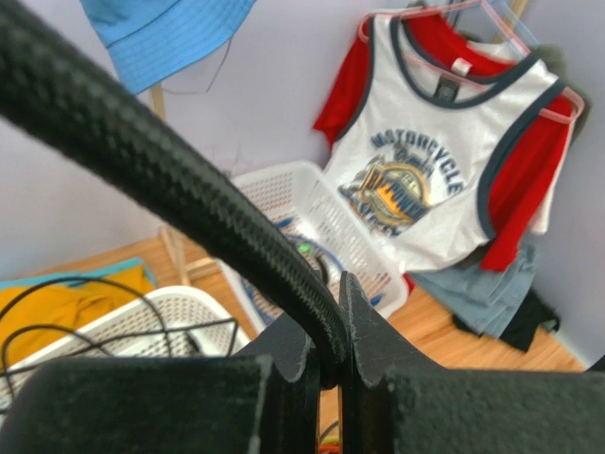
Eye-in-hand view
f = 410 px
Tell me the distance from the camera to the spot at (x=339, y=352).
Around 3.2 inches.
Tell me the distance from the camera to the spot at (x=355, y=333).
Around 3.4 inches.
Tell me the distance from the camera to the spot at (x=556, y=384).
Around 1.2 inches.
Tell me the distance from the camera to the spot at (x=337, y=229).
Around 32.5 inches.
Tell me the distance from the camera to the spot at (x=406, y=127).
Around 29.7 inches.
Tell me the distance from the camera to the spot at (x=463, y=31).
Around 26.1 inches.
